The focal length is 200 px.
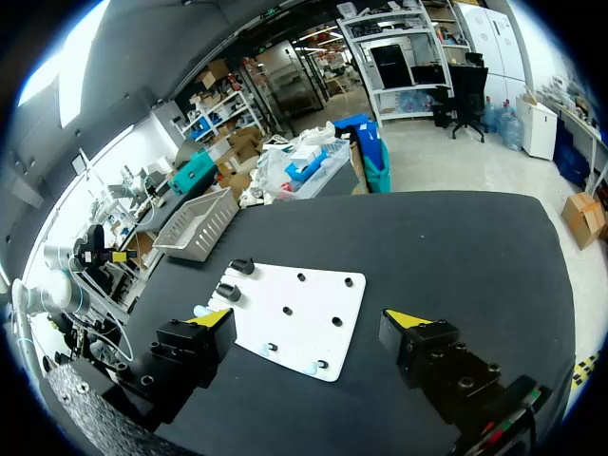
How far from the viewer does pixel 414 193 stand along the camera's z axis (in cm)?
35.6

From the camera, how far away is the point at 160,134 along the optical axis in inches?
131.45

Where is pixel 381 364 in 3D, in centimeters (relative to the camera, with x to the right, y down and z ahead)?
(8.8, 15.1, 19.5)

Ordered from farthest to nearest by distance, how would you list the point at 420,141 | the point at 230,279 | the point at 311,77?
the point at 311,77
the point at 420,141
the point at 230,279

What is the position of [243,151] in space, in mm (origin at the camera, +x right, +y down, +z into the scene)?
(-961, -1298, 2680)

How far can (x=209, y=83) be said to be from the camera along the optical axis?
2493mm

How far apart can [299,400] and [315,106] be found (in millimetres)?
5393

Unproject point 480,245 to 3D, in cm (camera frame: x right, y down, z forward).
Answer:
(26.6, 1.1, 22.5)

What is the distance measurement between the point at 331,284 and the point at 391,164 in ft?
6.093

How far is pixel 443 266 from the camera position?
0.239 m

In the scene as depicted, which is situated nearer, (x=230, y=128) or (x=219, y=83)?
(x=219, y=83)

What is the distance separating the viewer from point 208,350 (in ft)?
0.238

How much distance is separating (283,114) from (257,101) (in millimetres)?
722

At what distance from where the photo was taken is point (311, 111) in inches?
171.38

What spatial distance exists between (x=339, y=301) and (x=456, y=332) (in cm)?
21.0

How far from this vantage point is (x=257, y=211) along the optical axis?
21.83 inches

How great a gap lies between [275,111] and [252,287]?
12.429 ft

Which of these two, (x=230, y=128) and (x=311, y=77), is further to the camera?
(x=311, y=77)

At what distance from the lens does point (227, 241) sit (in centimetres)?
51.6

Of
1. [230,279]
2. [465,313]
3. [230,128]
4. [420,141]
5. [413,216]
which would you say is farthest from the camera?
[230,128]

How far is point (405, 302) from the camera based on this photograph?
23.4 centimetres

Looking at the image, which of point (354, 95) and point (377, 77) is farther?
point (354, 95)

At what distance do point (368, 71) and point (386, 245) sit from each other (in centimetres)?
298.6
